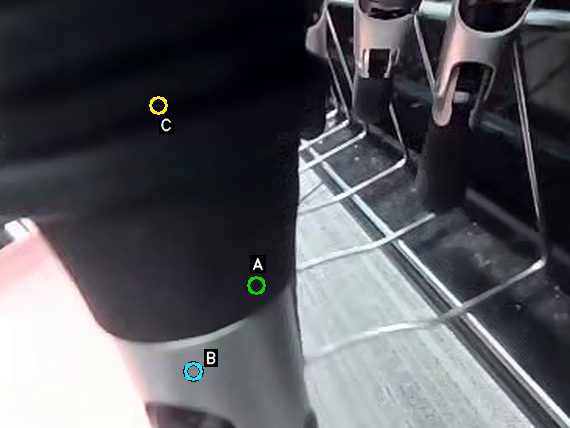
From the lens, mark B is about 7cm away.
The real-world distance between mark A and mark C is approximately 3cm.
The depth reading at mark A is 6cm.
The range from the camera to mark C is 5cm.
